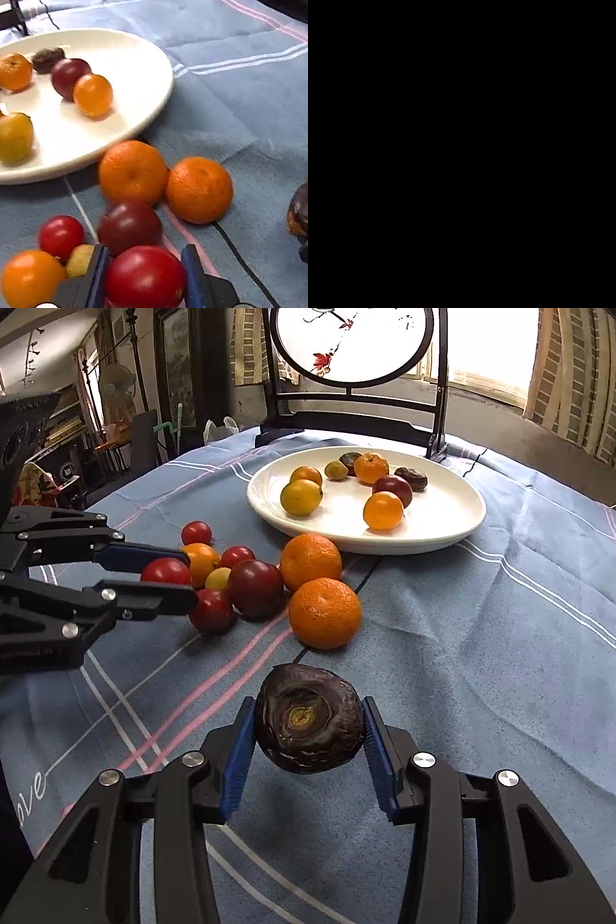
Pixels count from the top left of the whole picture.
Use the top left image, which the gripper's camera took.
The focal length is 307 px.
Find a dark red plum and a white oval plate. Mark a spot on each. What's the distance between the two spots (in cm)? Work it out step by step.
Dark red plum: pixel (129, 225), depth ≈ 16.5 cm
White oval plate: pixel (138, 70), depth ≈ 31.1 cm
Difference in the image plane ≈ 14.0 cm
Depth difference = 31.1 - 16.5 = 14.6 cm
Distance = √(difference in the image plane² + depth difference²) = √(14.0² + 14.6²) = 20.2 cm
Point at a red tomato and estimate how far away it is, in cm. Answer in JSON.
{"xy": [145, 284], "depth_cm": 9.9}
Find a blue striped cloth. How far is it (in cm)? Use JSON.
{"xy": [272, 75], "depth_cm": 32.9}
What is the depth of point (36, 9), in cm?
50.8
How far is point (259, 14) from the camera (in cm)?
45.1
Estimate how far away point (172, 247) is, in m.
0.189
